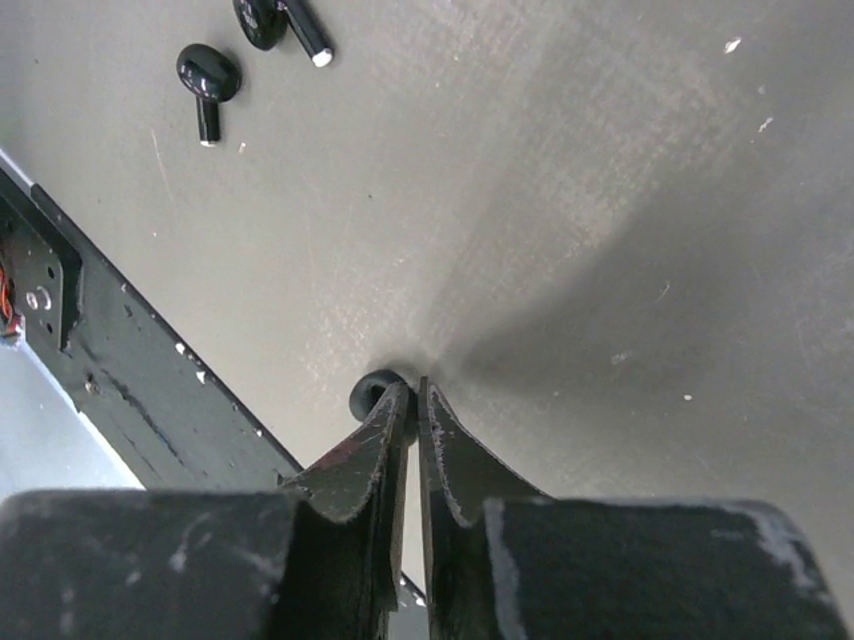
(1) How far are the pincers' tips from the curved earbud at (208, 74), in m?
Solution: Estimated at 0.12 m.
